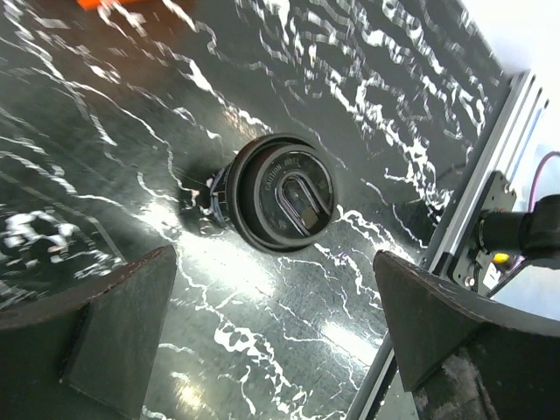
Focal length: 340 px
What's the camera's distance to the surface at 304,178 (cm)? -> ~24.0cm.
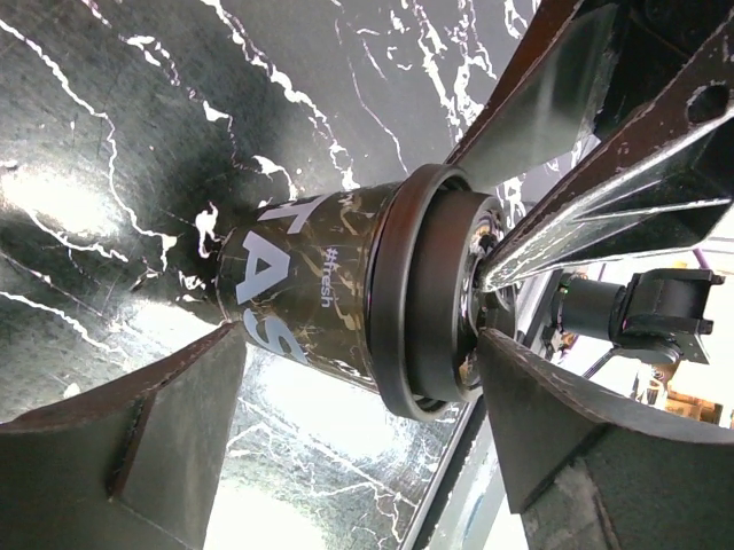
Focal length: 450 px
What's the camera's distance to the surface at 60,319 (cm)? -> ~16.1cm.
